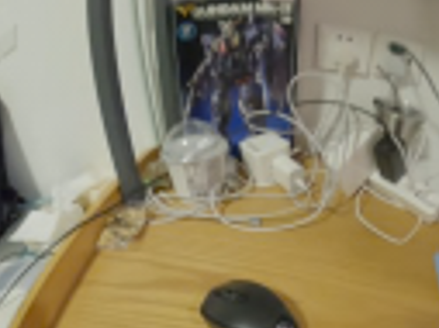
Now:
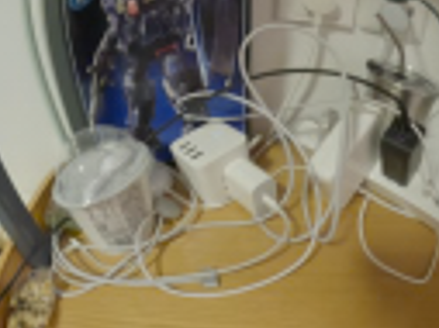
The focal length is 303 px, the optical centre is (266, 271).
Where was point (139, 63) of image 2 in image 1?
[224, 87]
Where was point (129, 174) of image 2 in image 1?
[214, 151]
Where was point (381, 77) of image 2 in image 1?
[382, 110]
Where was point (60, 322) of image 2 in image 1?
[145, 236]
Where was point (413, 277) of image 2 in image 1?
[391, 237]
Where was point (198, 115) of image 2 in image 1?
[259, 127]
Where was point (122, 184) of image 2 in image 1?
[209, 155]
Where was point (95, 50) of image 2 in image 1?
[194, 71]
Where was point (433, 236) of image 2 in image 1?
[415, 219]
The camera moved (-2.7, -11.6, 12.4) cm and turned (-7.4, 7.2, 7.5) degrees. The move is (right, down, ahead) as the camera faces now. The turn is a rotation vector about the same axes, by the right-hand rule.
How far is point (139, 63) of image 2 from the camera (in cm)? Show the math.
In image 1: (224, 87)
Lens distortion: too large to triangulate
Depth by eye ~ 22.5 cm
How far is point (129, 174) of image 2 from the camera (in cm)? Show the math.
In image 1: (214, 151)
Lens distortion: too large to triangulate
Depth by eye ~ 22.0 cm
